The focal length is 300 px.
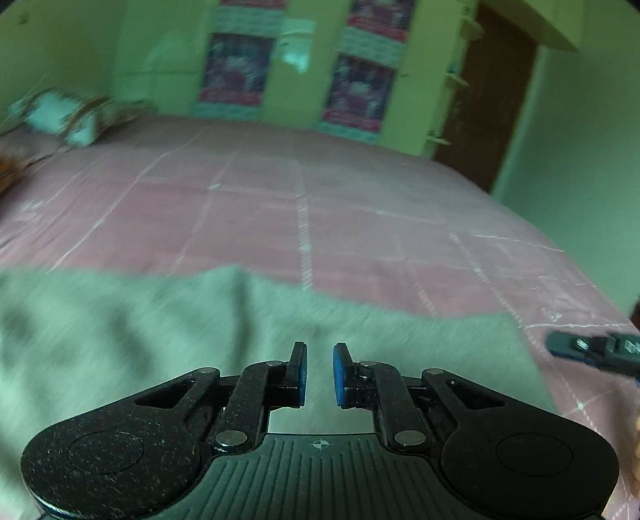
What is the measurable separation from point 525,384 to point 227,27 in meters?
2.065

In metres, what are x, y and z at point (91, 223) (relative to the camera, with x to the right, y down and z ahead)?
(-0.329, -0.058, 0.350)

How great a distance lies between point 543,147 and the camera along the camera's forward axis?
219.3cm

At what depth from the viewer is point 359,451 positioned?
56 millimetres

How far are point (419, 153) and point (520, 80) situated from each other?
1.641 meters

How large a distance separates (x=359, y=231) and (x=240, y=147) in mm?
489

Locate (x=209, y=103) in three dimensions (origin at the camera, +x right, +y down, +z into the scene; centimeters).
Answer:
(-68.4, -99.0, 165.1)

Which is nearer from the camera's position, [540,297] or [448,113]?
[540,297]

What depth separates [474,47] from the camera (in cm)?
198.2

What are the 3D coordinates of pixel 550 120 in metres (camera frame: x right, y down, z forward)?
(2.175, -1.359, 2.053)

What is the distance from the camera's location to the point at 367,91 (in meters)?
1.774

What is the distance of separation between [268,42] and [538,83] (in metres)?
2.640

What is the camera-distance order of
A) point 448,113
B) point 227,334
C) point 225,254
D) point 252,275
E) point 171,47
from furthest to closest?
1. point 448,113
2. point 171,47
3. point 225,254
4. point 252,275
5. point 227,334

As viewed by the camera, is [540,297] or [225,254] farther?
[540,297]

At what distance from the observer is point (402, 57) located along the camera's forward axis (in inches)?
65.05

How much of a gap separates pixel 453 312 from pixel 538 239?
24.16 inches

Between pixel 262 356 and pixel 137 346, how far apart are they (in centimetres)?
10.0

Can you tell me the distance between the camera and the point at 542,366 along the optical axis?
11.33 inches

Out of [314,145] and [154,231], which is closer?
[154,231]

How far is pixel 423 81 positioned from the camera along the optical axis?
69.38 inches

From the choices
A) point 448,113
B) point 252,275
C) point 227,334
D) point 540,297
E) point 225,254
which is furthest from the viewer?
point 448,113

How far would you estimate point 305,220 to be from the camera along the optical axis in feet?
1.575

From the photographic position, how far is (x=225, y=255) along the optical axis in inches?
14.12
